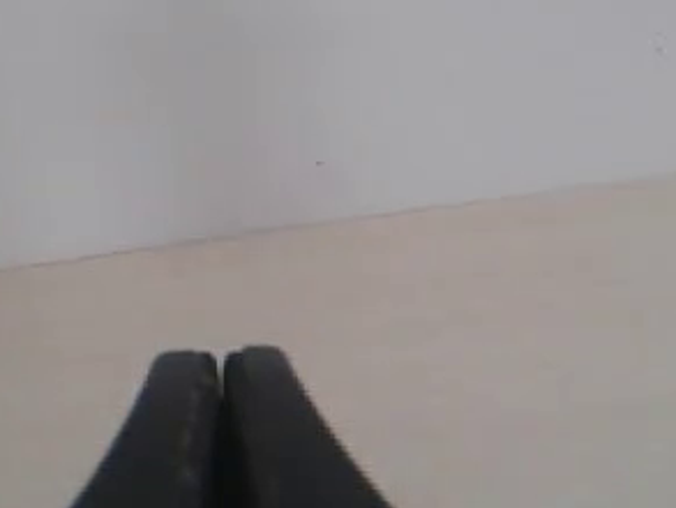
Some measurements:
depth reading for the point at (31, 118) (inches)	29.8
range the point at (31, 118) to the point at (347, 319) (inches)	10.5
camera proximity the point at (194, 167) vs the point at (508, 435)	point at (508, 435)
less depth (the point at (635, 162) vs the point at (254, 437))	point at (254, 437)
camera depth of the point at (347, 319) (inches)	26.1
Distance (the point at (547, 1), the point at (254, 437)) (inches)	25.1
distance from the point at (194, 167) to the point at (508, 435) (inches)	12.2
